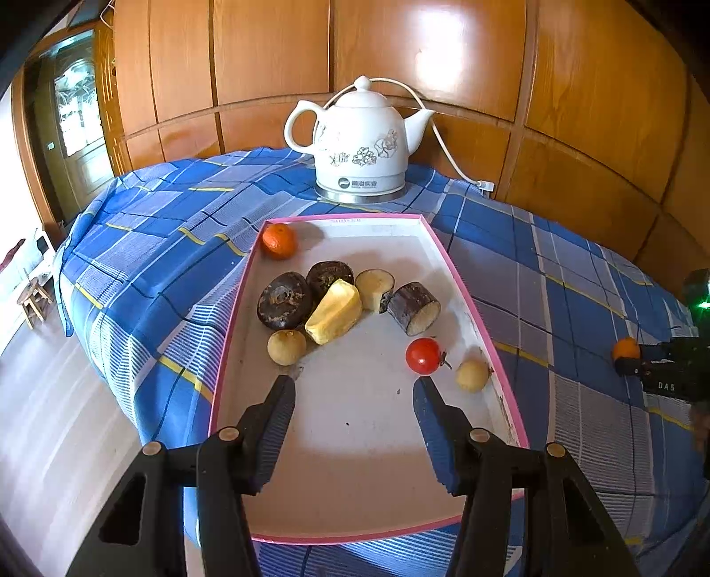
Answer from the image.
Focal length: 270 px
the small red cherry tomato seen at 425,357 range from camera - 18.0 centimeters
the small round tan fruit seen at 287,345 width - 2.8 centimeters
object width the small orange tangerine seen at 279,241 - 3.7 centimeters
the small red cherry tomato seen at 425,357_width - 2.6 centimeters
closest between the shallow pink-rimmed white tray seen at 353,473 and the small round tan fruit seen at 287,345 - the shallow pink-rimmed white tray
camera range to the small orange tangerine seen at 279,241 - 26.5 centimeters
